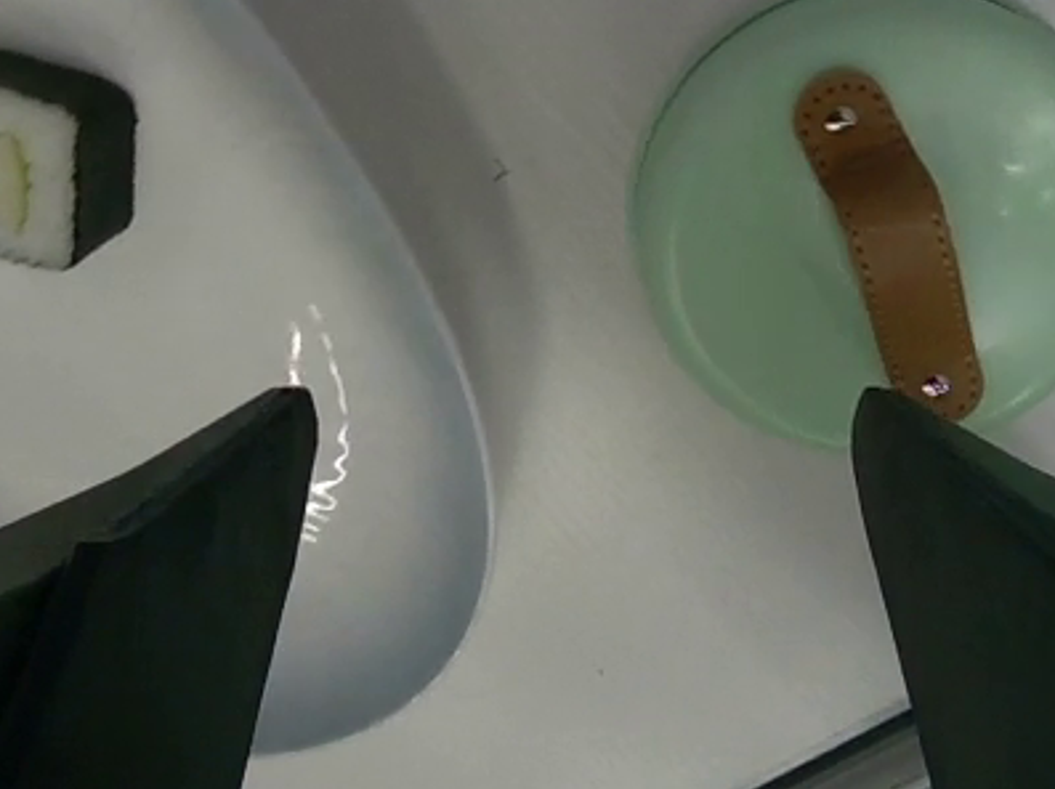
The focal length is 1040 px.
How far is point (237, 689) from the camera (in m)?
0.12
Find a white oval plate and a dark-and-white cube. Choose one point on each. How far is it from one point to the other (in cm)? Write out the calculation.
White oval plate: at (429, 429), depth ~ 24.7 cm
Dark-and-white cube: at (19, 158), depth ~ 21.9 cm
Gap in the image plane ~ 10.3 cm
Depth gap = 24.7 - 21.9 = 2.8 cm
Total distance = sqrt(gap in the image plane**2 + depth gap**2) = sqrt(10.3**2 + 2.8**2) = 10.7 cm
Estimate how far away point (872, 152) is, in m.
0.20
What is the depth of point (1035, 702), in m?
0.09
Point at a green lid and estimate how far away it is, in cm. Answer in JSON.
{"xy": [888, 203], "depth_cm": 19.5}
